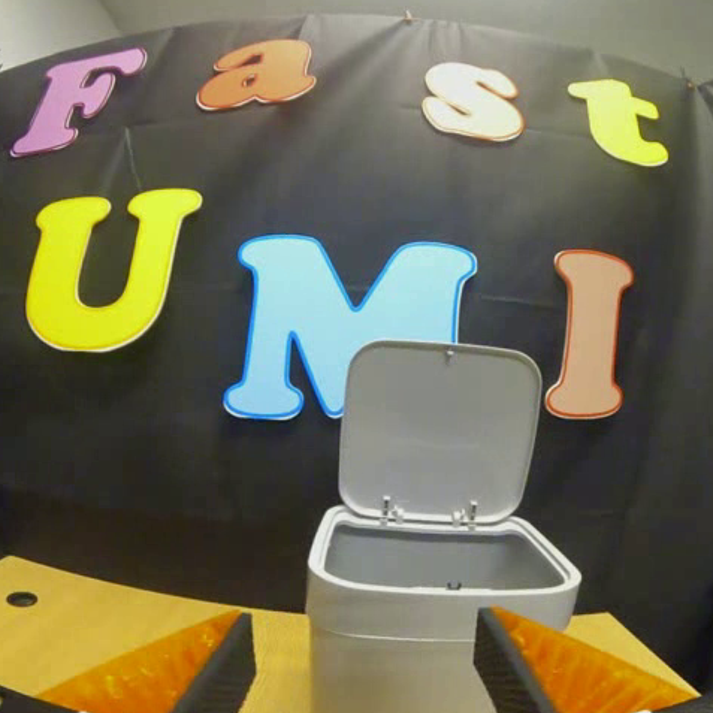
how wide the hinged lid near 444,398 is? A rough figure will do.
Just about 18 cm.
Looking at this photo, what's the depth of the white desktop bin near 425,555? A rough figure will do.
Somewhere near 46 cm.
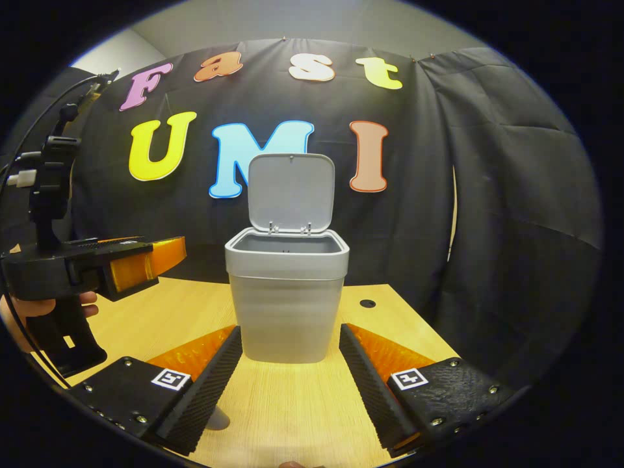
how wide the white desktop bin near 288,264 is? A rough figure will do.
Just about 18 cm.
Looking at this photo, what's the depth of the white desktop bin near 288,264? A rough figure will do.
Somewhere near 28 cm.
